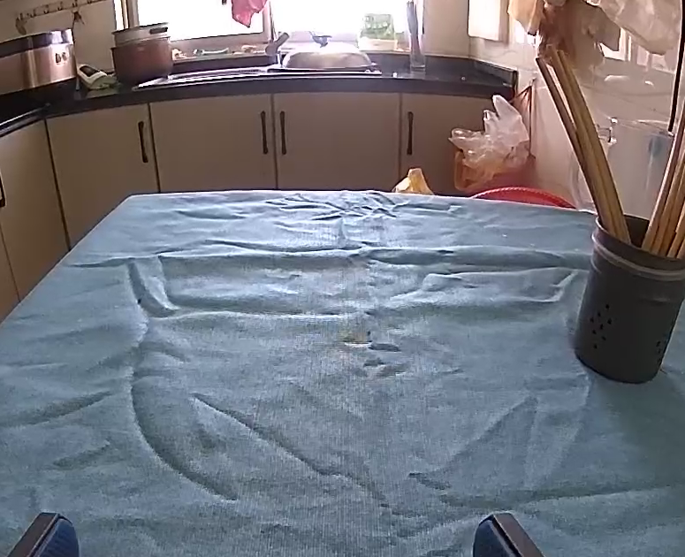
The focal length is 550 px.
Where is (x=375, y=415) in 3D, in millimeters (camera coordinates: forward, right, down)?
(312, 20, 80)

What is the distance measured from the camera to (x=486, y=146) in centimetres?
135.7

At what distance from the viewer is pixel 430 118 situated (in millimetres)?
1546

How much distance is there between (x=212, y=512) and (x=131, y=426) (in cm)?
8.6

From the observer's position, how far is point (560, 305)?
0.45 metres

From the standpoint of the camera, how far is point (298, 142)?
1577 millimetres

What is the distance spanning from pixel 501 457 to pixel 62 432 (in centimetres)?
25.7

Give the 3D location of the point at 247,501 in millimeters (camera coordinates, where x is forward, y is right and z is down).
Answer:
(247, -46, 109)

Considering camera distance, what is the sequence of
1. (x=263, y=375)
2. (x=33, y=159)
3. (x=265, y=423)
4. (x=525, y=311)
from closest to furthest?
1. (x=265, y=423)
2. (x=263, y=375)
3. (x=525, y=311)
4. (x=33, y=159)

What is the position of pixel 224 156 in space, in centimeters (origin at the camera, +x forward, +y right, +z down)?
(158.7, -34.3, -37.5)

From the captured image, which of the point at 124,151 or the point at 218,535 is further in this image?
the point at 124,151

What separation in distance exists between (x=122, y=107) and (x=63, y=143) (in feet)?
0.77

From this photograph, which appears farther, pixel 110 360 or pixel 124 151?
pixel 124 151

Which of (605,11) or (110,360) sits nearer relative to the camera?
(110,360)

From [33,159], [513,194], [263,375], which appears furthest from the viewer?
[33,159]

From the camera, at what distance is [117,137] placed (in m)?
1.54

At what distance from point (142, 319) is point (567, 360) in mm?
325

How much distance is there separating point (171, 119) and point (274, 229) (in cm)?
113.1

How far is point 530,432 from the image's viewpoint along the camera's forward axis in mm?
303

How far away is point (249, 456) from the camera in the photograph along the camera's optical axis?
0.909 ft

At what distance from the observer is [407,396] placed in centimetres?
33.1

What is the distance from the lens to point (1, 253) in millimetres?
1271

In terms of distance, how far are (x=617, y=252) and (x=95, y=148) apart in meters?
1.59
